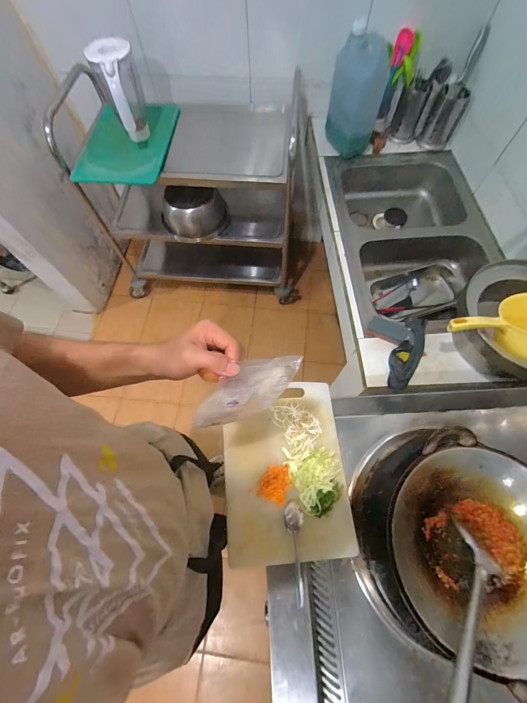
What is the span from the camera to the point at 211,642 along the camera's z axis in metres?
1.101

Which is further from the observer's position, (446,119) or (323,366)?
(323,366)

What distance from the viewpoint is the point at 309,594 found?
0.562m

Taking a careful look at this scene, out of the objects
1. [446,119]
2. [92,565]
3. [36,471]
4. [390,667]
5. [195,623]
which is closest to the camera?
[36,471]

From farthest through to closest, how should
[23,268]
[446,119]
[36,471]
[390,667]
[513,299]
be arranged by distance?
[23,268] > [446,119] > [513,299] > [390,667] > [36,471]

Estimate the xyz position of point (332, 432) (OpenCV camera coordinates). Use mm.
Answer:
(147, 172, 632)

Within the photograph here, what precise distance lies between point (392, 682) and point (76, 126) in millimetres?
1825

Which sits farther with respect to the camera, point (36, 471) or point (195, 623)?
point (195, 623)

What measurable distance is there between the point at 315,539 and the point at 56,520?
496mm

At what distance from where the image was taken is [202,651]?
1.082 metres

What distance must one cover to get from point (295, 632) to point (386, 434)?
40.6 centimetres

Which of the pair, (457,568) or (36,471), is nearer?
(36,471)

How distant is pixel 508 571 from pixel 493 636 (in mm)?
108

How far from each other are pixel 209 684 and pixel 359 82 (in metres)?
2.121

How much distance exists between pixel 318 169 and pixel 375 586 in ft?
4.324

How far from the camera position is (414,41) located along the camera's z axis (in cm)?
87.8

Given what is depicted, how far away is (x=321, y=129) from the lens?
1139 mm

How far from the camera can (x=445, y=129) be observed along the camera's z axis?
102.4cm

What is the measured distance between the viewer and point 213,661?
1074mm

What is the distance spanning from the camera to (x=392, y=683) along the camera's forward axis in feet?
1.676

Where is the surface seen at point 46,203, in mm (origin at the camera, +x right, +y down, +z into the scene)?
(-827, -563, 1132)

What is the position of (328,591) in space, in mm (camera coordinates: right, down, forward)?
(122, 452, 561)

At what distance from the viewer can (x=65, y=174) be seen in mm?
1144
